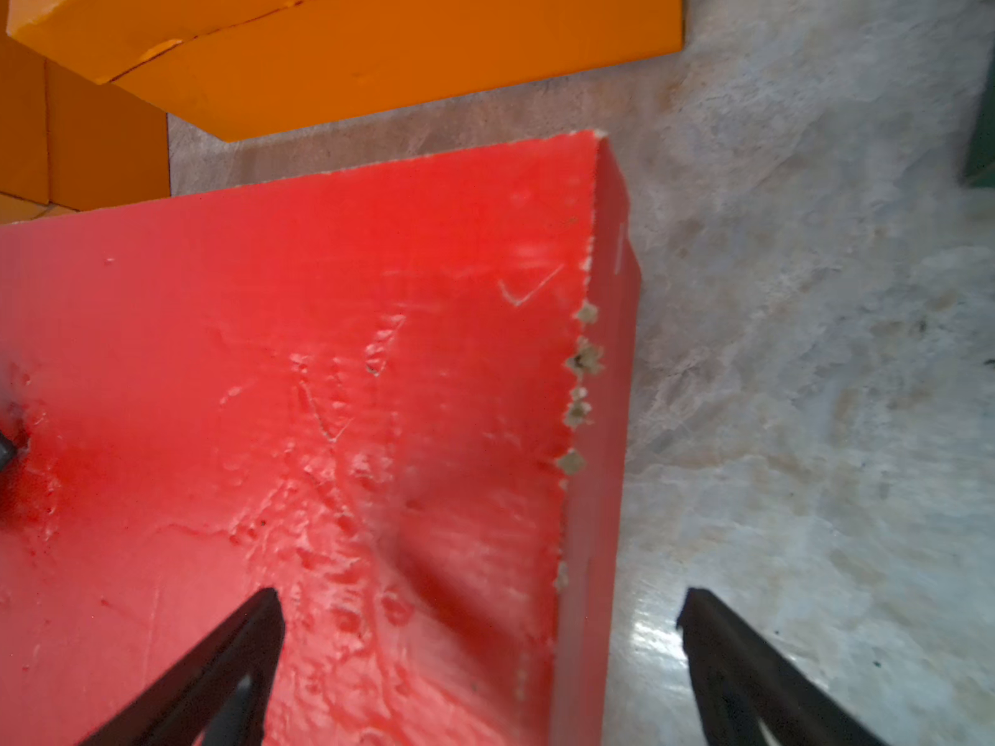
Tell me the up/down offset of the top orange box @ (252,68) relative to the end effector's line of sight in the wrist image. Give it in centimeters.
12.6cm up

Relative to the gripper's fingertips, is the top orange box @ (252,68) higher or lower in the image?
higher

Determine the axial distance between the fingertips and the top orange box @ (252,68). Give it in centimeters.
roughly 21.4cm

